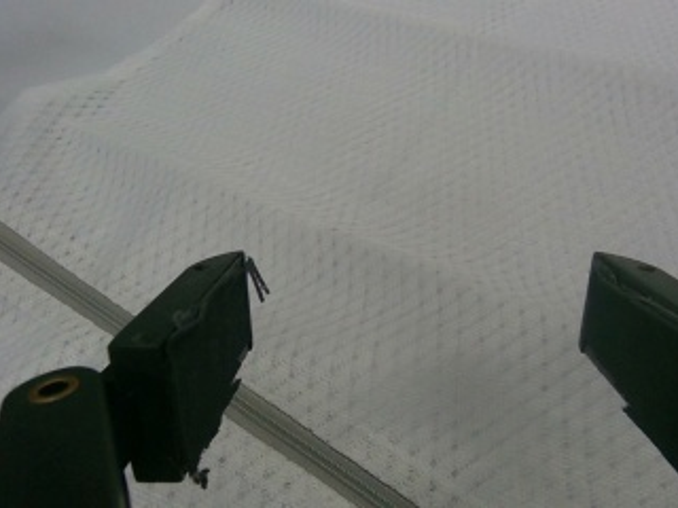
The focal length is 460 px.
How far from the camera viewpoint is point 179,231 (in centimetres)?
21.6

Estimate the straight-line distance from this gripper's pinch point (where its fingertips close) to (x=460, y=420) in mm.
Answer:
70

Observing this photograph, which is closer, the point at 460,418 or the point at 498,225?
the point at 460,418

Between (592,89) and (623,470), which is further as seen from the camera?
(592,89)

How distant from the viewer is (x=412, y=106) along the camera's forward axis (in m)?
0.244

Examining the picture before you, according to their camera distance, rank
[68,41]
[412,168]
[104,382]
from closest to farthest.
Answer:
[104,382], [412,168], [68,41]

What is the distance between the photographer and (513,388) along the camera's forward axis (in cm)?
15.8

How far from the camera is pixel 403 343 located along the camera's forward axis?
0.170 m

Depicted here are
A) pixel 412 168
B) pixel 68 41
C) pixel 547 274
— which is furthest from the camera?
pixel 68 41

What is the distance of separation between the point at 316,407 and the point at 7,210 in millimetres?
188

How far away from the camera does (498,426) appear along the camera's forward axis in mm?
152

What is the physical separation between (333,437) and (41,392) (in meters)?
0.104

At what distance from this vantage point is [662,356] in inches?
2.74

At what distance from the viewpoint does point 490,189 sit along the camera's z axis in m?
0.207

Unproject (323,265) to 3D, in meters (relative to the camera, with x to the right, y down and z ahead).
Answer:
(-0.006, 0.005, 0.193)

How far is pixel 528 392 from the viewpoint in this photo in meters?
0.157

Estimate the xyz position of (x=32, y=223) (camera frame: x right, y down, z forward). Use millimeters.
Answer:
(-146, -15, 232)

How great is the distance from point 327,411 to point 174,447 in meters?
0.094

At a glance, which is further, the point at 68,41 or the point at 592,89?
the point at 68,41

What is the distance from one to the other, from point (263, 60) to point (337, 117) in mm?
73

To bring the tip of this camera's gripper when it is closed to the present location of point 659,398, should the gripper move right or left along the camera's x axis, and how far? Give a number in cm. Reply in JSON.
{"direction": "right", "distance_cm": 3.4}

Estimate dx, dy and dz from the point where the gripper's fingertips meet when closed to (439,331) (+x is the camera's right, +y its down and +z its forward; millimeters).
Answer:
(20, 23, 61)

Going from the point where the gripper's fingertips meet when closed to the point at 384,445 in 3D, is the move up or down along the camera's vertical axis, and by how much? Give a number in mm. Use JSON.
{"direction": "down", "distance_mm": 57}

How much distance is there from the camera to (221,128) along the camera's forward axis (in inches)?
10.02

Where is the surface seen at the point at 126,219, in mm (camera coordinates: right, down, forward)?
(-100, -16, 225)

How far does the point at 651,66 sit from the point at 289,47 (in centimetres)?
20.7

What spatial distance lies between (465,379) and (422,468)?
0.034 meters
